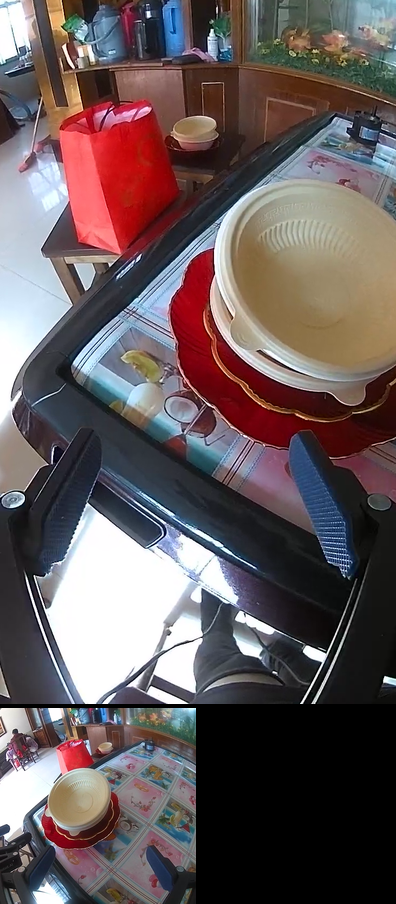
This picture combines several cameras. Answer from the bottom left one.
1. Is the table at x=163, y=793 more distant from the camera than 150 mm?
yes
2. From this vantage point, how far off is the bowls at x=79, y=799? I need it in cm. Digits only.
26.8
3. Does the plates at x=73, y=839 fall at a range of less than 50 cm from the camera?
yes
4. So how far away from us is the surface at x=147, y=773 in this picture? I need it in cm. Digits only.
38.0
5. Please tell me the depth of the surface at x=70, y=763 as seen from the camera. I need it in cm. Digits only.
66.4
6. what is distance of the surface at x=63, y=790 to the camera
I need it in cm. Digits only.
26.2
